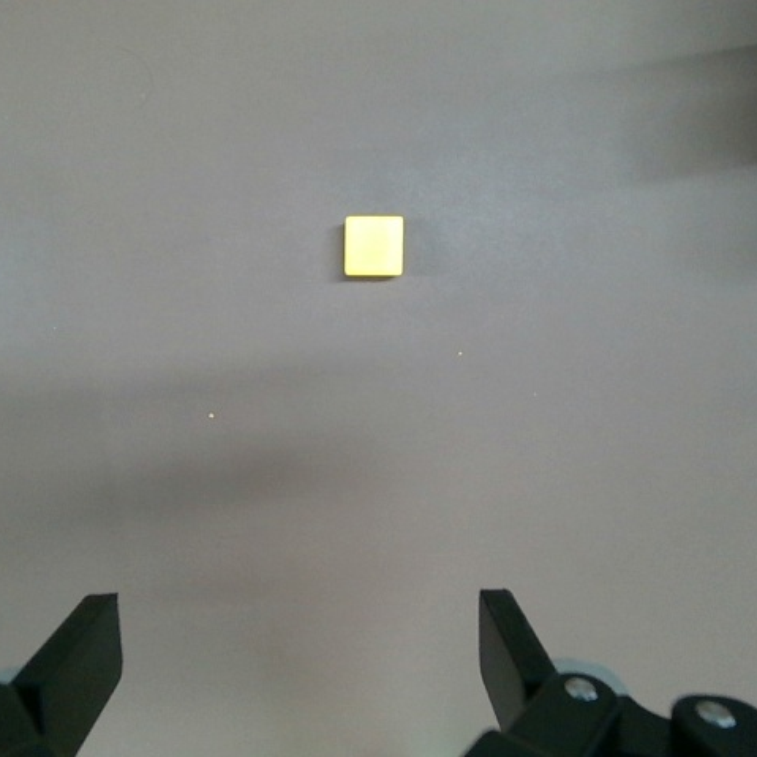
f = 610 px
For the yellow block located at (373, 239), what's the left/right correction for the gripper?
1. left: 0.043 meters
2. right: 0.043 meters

2

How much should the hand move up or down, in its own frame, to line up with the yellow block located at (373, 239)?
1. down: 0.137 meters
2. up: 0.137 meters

2

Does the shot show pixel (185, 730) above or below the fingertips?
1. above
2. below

2

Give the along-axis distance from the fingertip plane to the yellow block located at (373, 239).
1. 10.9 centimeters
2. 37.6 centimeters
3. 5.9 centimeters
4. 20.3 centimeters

2

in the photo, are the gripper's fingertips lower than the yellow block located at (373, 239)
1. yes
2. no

1

